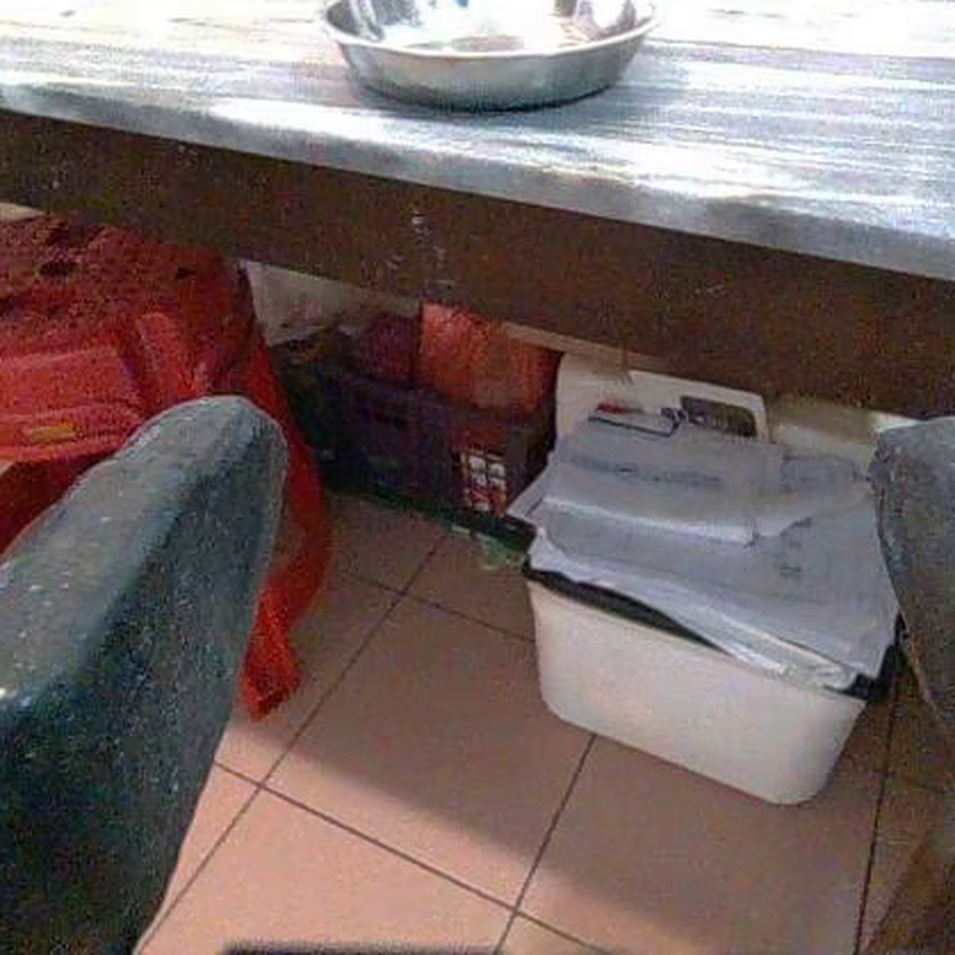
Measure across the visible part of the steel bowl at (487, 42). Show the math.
Actual span ≈ 13.2 cm
Edges: (333, 42), (641, 42)
Apparent span = 641 − 333 = 308 px
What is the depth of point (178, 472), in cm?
7.8
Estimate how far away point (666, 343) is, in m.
0.403
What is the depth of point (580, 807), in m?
0.898
